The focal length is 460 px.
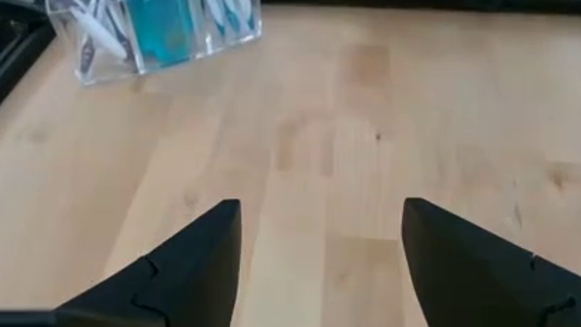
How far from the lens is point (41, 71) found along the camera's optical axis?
0.423 m

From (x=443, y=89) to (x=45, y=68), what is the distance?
370mm

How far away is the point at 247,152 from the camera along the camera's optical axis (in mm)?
354

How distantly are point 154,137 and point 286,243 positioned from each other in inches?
5.71

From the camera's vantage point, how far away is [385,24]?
0.461 metres

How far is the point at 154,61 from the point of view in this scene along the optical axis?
416 millimetres

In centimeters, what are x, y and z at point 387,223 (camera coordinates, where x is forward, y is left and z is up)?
(31.1, -6.4, -4.0)

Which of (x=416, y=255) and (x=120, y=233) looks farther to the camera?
(x=120, y=233)

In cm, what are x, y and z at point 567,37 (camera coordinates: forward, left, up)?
(43.8, -26.7, 12.2)

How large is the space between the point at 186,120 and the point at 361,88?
0.503 ft

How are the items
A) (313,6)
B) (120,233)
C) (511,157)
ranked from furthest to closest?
(313,6) > (511,157) > (120,233)

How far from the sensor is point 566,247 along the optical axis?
0.297 meters

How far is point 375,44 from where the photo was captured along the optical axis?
1.437ft

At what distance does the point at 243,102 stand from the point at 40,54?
0.727 feet

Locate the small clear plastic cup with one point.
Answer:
(165,21)

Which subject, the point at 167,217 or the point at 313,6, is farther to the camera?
the point at 313,6

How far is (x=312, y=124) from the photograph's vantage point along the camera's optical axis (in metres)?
0.371

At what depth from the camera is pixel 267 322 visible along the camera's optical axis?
27.1 cm
